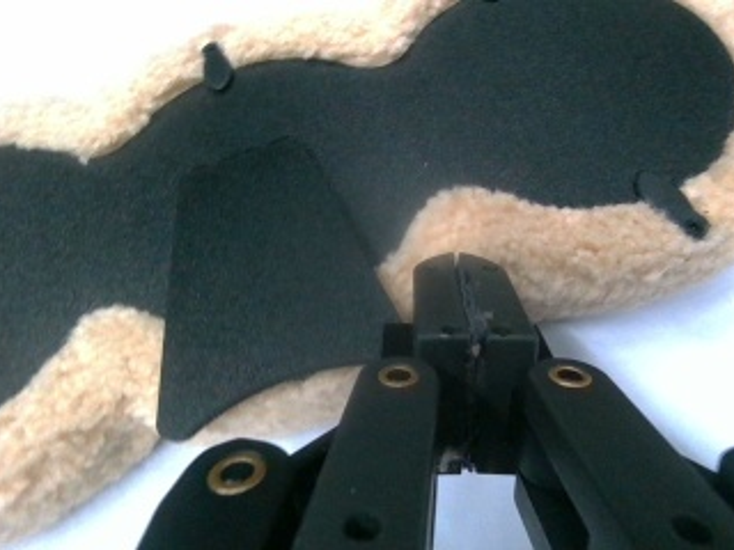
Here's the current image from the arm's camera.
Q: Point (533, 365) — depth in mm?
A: 72
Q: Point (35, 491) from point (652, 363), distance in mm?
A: 140
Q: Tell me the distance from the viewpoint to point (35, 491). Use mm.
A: 107
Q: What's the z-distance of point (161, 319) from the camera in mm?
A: 115
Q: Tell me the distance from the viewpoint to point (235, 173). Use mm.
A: 134
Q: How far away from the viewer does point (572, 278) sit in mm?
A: 105
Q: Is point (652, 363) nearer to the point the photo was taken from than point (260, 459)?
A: nope
